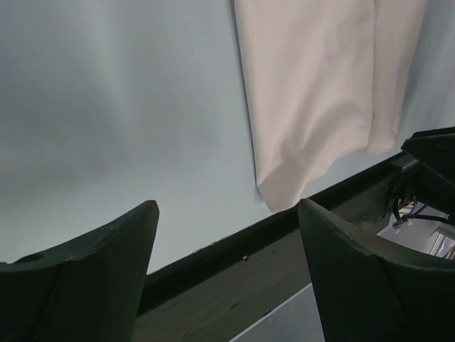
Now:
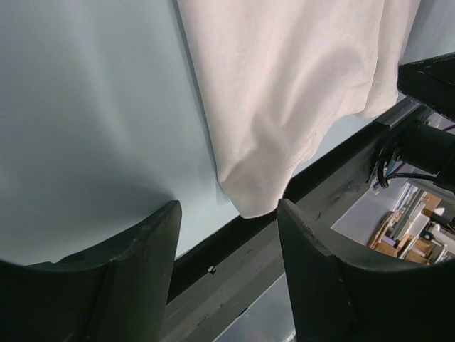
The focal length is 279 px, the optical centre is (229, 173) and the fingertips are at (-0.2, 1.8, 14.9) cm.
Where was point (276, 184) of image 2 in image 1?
[297, 188]
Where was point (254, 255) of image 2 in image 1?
[280, 256]
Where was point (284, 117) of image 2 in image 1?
[302, 144]
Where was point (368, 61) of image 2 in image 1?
[366, 111]
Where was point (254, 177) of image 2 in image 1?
[281, 182]
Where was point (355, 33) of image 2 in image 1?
[354, 93]
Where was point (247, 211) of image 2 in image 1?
[275, 207]
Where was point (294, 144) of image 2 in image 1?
[309, 161]
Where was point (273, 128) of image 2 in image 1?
[295, 150]
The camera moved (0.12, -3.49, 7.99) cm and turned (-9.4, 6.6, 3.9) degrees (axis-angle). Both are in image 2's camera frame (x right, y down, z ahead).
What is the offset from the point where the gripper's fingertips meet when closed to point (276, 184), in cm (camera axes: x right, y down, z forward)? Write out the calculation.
Same point in image 1: (297, 188)
Lens distortion: small
Without the rotation = (297, 188) rotated by (9.4, -6.6, -3.9) degrees = (263, 139)
Disparity in y = 139 - 184 = -45 px
Pixels from centre = 139 - 173 = -34 px
Depth = (focal length * move down - pixels from centre * move ahead) / disparity = (279 * (-3.49) - (-34) * 7.99) / (-45) = (-973.71 - (-271.66)) / (-45) = -702.05 / (-45) = 15.6 cm
Right of the camera = (x - centre x) * depth / focal length = (276 - 229) * 15.6 / 279 = 2.6 cm
Down from the camera = (y - centre y) * depth / focal length = (184 - 173) * 15.6 / 279 = 0.6 cm
From the fingertips = (right, down, depth) - fingertips = (2.6, 0.6, 15.6) - (-0.2, 1.8, 14.9) = (2.8, -1.2, 0.7) cm
Would closing now pinch that exact spot? maybe
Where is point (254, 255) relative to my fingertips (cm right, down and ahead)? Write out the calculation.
Same point in image 1: (280, 256)
Lens distortion: small
Without the rotation = (280, 256) rotated by (9.4, -6.6, -3.9) degrees = (250, 205)
Disparity in y = 205 - 255 = -50 px
Pixels from centre = 205 - 173 = 32 px
Depth = (focal length * move down - pixels from centre * move ahead) / disparity = (279 * (-3.49) - 32 * 7.99) / (-50) = (-973.71 - 255.68) / (-50) = -1229.39 / (-50) = 24.6 cm
Right of the camera = (x - centre x) * depth / focal length = (254 - 229) * 24.6 / 279 = 2.2 cm
Down from the camera = (y - centre y) * depth / focal length = (255 - 173) * 24.6 / 279 = 7.2 cm
From the fingertips = (right, down, depth) - fingertips = (2.2, 7.2, 24.6) - (-0.2, 1.8, 14.9) = (2.4, 5.4, 9.7) cm
Would closing now pinch that exact spot? no
